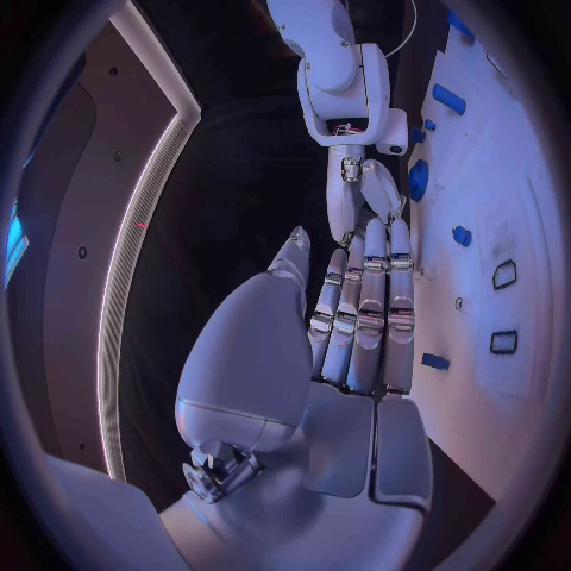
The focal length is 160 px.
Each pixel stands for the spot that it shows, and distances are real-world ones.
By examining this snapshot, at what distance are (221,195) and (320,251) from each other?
55.4 centimetres

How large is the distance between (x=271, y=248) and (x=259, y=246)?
5.3 centimetres

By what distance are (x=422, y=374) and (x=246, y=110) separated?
127.6cm

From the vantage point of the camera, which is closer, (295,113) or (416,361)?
(416,361)

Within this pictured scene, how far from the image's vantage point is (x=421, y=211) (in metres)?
0.205

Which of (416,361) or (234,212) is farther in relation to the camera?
(234,212)

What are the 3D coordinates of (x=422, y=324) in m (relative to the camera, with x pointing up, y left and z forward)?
(-0.041, -0.178, 0.170)

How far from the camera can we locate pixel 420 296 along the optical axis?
0.617ft

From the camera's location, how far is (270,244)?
64.6 cm

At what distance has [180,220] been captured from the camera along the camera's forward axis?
0.807 metres

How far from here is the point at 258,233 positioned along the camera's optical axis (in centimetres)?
66.5

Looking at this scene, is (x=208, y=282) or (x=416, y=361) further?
(x=208, y=282)

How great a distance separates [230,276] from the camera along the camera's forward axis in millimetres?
674

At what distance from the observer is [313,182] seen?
25.06 inches

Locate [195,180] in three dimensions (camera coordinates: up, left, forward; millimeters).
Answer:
(518, 572, 820)

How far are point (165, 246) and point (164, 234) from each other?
0.079 m

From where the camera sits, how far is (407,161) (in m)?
0.262

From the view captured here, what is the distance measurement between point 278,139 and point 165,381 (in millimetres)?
1215

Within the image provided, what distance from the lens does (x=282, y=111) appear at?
0.730m

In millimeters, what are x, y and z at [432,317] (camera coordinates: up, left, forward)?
(-31, -175, 151)

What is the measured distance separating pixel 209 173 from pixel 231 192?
23.6 cm
